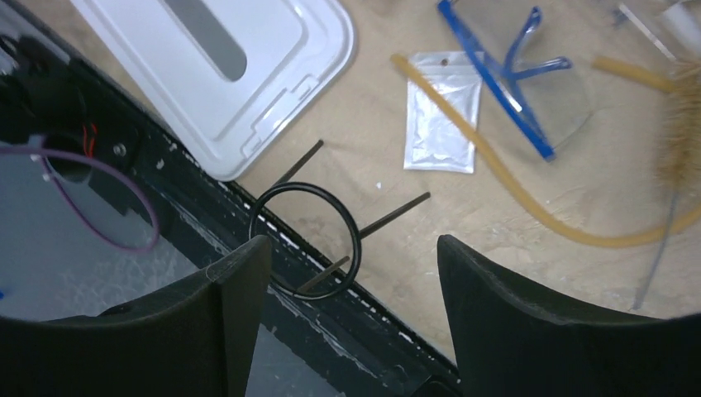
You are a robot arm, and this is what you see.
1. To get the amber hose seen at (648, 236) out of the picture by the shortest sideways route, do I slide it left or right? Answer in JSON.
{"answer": "right"}
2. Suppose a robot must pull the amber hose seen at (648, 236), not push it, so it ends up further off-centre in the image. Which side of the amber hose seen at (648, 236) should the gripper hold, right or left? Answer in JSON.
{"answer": "right"}
